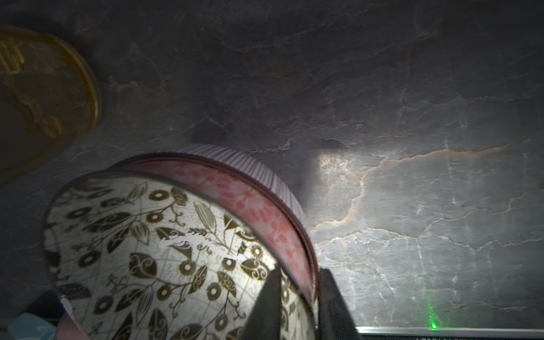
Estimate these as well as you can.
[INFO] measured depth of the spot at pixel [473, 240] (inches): 6
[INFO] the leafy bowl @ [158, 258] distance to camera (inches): 6
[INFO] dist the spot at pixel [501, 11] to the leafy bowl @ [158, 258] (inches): 8
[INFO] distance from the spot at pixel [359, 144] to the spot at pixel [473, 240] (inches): 4
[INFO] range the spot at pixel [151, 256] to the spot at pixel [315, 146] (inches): 4
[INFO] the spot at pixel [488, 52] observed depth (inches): 4
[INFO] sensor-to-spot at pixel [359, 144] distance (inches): 5
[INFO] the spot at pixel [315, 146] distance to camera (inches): 6
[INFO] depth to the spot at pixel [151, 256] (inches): 6
